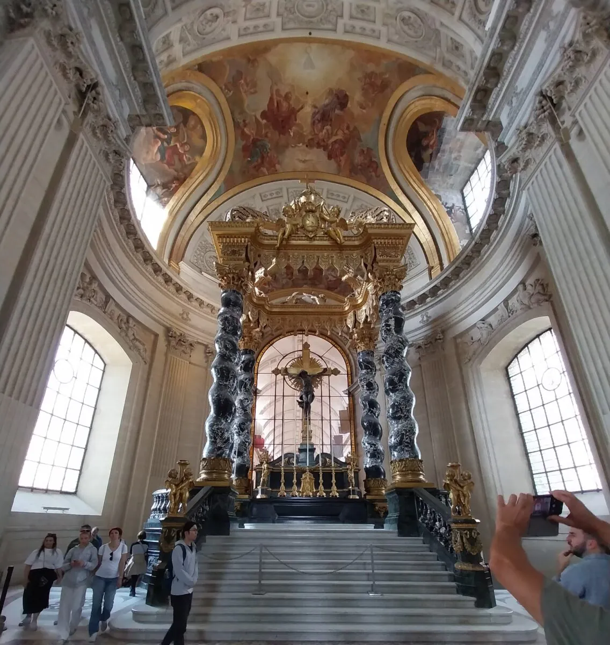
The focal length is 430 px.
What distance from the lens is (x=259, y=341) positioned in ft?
37.0

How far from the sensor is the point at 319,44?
463 inches

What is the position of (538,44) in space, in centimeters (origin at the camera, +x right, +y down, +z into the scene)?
(335, -398, 613)

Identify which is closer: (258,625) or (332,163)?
(258,625)

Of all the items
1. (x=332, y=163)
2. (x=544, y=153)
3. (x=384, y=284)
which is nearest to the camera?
(x=544, y=153)

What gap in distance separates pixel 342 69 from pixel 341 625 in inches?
508

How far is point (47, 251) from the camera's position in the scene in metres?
5.06

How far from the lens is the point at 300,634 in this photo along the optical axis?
3996 millimetres

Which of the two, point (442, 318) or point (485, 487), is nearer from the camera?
point (485, 487)

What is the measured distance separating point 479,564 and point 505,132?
255 inches

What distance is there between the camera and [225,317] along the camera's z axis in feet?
27.5

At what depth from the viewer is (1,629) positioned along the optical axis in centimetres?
370

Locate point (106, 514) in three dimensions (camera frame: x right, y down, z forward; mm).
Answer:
(-4057, 3915, 8727)

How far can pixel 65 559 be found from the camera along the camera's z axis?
421 cm

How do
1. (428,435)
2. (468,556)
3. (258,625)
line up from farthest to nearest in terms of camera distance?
(428,435), (468,556), (258,625)

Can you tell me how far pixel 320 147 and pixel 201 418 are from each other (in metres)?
9.08

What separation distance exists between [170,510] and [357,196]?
11.5 metres

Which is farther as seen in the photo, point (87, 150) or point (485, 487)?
point (485, 487)

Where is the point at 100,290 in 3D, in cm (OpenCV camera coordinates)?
(-444, -69, 929)

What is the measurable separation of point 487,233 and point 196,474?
30.6 feet

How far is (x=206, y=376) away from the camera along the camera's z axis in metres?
11.9

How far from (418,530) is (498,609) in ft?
6.08

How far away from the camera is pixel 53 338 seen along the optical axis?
200 inches
